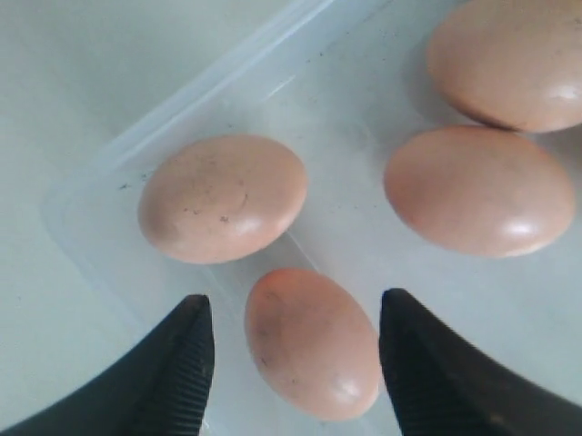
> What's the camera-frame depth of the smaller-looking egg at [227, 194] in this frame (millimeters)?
Roughly 137 millimeters.
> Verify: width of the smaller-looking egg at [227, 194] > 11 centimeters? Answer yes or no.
no
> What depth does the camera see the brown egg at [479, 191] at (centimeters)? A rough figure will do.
13 centimeters.
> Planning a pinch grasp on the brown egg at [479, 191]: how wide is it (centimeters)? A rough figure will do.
roughly 4 centimeters
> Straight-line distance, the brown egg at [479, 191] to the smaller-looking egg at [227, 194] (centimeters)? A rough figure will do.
Close to 8 centimeters.
